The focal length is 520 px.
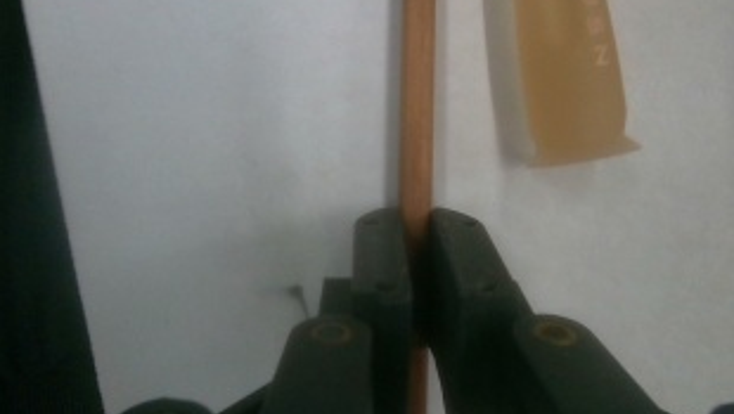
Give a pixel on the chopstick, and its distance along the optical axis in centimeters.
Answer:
(415, 74), 10.6 centimeters

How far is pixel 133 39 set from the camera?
10.5 centimetres

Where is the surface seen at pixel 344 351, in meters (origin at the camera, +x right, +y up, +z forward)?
(-0.003, -0.018, 0.064)

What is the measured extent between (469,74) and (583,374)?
0.070 m

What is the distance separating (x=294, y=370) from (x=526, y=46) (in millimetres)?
74

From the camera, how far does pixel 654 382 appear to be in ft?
0.395

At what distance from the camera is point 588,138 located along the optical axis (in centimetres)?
9.8

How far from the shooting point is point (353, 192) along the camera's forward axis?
11.2cm

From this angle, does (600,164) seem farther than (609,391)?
Yes

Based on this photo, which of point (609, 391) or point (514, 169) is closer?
point (609, 391)

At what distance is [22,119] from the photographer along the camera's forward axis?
0.489 feet

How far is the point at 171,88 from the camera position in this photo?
107mm

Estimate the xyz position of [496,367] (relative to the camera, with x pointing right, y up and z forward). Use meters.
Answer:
(0.018, -0.022, 0.070)

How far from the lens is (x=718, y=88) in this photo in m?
0.113

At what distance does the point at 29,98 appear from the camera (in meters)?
0.149

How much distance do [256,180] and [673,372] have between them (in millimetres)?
107

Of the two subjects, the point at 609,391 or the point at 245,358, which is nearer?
the point at 609,391

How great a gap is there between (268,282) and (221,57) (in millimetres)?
49
